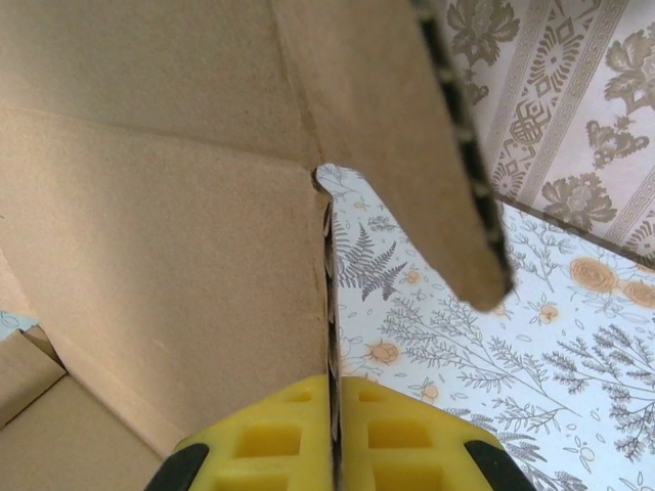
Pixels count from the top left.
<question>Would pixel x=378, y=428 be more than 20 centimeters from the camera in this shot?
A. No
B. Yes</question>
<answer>A</answer>
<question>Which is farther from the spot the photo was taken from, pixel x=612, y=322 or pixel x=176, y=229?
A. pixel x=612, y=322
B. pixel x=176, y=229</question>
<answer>A</answer>
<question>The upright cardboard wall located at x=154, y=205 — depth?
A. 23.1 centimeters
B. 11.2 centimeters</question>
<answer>B</answer>
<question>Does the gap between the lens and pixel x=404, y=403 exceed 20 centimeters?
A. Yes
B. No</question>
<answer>B</answer>
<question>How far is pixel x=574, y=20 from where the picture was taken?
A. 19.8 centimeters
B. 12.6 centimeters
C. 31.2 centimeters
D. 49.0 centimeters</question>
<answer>C</answer>
